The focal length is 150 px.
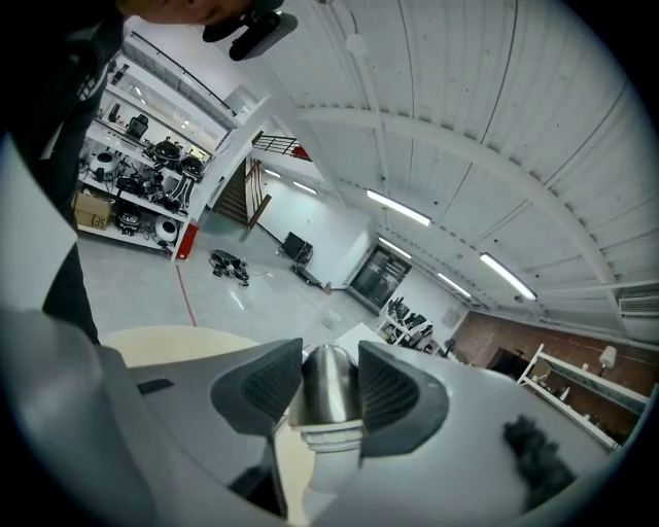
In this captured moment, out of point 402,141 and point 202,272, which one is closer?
point 402,141

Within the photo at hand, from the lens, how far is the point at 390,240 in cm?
521.1

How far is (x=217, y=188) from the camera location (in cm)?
338.2

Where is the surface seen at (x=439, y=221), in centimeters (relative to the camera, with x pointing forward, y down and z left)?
(273.3, -90.3, -217.1)

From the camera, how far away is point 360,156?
2.463 meters

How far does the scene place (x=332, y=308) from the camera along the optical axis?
4047 millimetres

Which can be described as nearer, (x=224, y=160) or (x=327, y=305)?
(x=224, y=160)

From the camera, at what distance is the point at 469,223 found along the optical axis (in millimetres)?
2081

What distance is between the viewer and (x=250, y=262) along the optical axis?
3304 mm

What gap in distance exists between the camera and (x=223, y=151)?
4.956 ft

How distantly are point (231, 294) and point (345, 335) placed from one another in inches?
67.47

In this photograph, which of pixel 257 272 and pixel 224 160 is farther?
pixel 257 272

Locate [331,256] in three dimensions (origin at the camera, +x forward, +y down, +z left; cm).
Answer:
(493.9, -29.6, 4.8)

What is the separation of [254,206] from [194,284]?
15.254 feet

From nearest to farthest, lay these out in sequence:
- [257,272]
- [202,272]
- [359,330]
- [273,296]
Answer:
1. [359,330]
2. [202,272]
3. [273,296]
4. [257,272]

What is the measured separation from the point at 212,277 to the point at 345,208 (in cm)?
417.7

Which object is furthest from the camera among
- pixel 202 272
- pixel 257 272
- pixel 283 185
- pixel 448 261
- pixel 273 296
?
pixel 283 185

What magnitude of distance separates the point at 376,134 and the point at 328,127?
927mm

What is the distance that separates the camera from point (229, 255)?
257.8 cm

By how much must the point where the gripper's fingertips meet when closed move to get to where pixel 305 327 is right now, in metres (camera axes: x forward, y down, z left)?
(2.354, 0.978, 0.447)

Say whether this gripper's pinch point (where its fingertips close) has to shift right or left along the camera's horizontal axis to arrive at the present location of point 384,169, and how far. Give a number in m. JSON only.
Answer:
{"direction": "right", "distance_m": 0.884}

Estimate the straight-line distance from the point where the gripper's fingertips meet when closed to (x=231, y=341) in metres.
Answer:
0.636

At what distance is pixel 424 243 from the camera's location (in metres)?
4.172

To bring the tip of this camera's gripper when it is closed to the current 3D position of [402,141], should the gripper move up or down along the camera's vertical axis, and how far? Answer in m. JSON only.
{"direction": "up", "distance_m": 1.677}

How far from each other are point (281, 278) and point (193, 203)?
2.577 meters

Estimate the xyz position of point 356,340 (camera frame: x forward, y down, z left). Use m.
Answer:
(1.259, 0.642, -0.210)

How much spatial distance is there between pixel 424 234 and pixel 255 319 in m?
4.119
